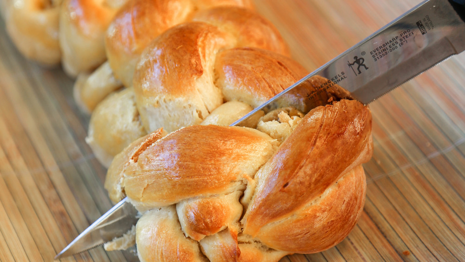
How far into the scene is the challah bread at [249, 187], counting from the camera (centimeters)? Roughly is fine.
26
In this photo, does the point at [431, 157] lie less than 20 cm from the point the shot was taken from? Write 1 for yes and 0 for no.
0
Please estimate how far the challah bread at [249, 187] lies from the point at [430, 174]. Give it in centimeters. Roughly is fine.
12
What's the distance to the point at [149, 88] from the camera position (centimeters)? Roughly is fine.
29
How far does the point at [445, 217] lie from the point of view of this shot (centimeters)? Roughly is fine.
31
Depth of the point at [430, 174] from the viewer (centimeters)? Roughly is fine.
32
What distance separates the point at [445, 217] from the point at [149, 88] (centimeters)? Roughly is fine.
16
